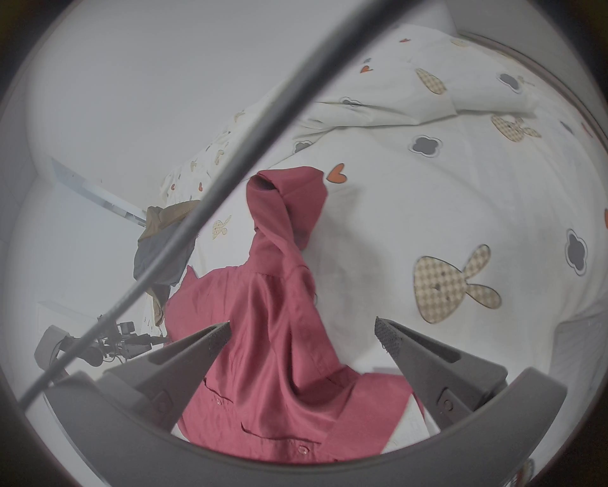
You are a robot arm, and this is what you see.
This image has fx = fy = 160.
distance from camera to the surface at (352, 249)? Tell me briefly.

The depth of the surface at (352, 249) is 18.4 cm.

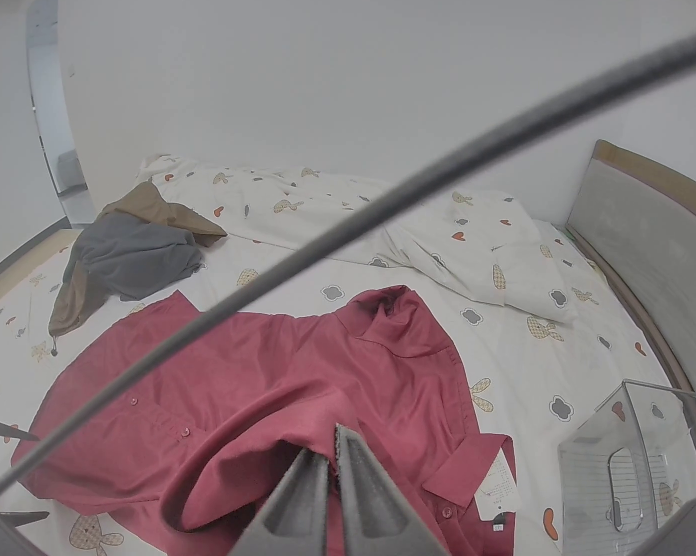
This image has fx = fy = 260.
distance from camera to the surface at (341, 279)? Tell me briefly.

The depth of the surface at (341, 279) is 56.0 cm.

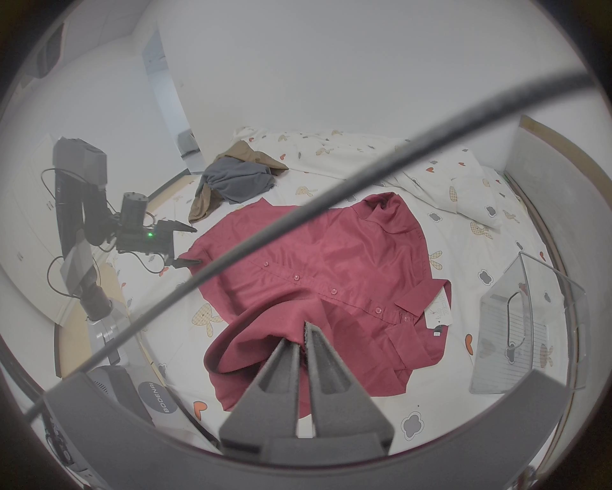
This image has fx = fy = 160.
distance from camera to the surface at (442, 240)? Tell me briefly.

The depth of the surface at (442, 240) is 36.6 cm.

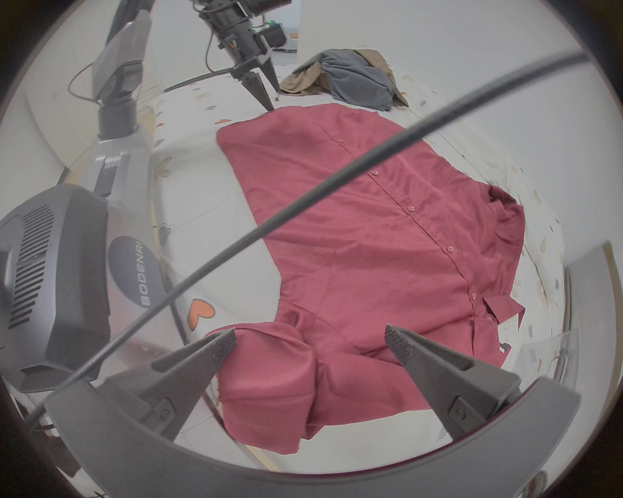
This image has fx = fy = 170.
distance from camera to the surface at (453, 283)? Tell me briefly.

The depth of the surface at (453, 283) is 19.5 cm.

